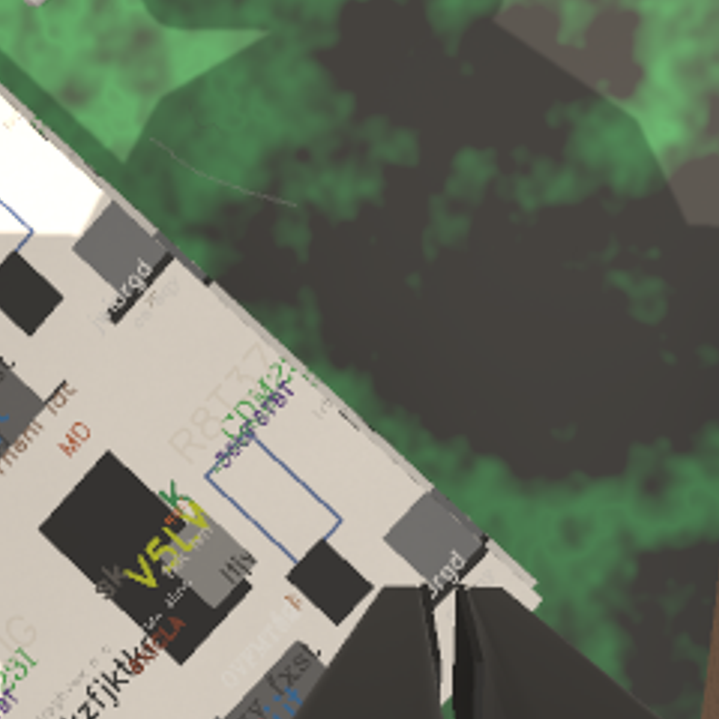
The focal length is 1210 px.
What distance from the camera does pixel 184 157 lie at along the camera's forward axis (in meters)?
0.191

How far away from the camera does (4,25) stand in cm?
19.5

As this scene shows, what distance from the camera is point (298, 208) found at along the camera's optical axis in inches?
7.41

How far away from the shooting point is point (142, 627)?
162mm

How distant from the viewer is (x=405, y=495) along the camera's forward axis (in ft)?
0.524

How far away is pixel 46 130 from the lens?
19.2 cm

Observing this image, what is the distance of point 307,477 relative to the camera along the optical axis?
0.161m

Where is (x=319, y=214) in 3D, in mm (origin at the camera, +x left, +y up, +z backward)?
(6, 22, -188)

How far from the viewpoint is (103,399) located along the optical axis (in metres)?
0.165

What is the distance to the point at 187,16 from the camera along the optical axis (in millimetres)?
192
